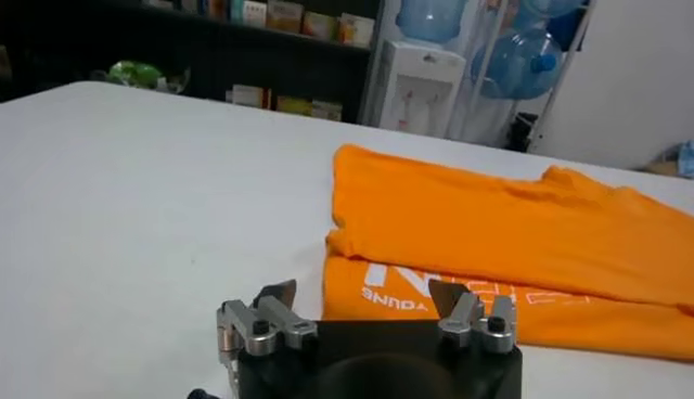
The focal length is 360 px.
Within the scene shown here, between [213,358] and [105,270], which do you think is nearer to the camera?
[213,358]

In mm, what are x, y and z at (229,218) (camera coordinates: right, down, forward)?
(-108, 14, 319)

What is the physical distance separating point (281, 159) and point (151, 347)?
0.941ft

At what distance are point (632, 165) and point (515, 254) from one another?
228.8 centimetres

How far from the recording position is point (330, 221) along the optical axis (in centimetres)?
34.4

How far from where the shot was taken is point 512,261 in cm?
33.0

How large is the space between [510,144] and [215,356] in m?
1.945

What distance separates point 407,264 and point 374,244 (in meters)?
0.035

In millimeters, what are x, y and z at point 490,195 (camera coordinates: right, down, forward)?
(182, -9, 461)

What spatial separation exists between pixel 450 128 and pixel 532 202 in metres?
1.547

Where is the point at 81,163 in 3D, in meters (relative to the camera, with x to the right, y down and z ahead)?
(-0.273, -0.040, 0.359)

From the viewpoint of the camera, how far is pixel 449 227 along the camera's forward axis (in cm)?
36.6

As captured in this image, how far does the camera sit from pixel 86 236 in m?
0.266

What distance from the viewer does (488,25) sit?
4.995ft

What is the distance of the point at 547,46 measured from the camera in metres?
1.430

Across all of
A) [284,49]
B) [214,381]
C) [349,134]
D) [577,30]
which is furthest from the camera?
[284,49]

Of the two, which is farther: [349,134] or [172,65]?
[172,65]

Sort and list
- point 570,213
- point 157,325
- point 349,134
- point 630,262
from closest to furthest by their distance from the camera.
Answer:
point 157,325 < point 630,262 < point 570,213 < point 349,134

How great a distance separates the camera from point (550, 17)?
1.386 metres

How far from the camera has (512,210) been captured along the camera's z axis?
430mm

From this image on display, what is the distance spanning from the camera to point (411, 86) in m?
1.441

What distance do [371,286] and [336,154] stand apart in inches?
9.91

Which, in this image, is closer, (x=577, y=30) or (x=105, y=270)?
(x=105, y=270)
